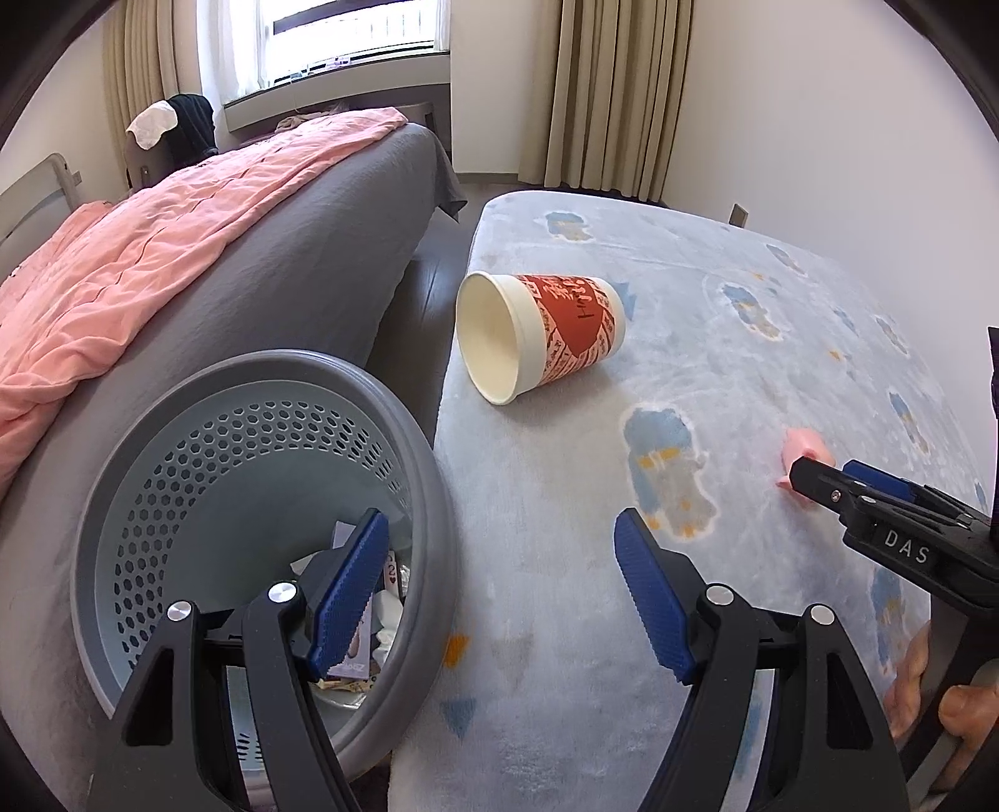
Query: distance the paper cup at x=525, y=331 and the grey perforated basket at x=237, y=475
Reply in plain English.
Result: Straight-line distance, the paper cup at x=525, y=331 to the grey perforated basket at x=237, y=475: 27 cm.
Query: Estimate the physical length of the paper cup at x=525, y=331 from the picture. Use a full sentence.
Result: The real-world length of the paper cup at x=525, y=331 comes to approximately 10 cm.
